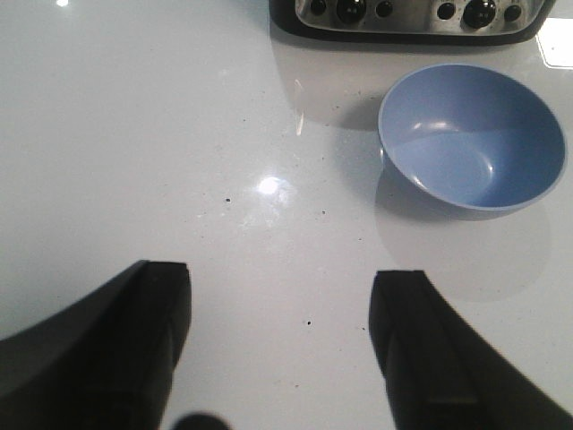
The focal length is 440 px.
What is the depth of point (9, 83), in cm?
42.6
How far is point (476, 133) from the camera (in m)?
0.381
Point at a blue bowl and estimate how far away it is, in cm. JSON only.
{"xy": [470, 136], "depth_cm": 38.3}
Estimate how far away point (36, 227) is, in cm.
34.8
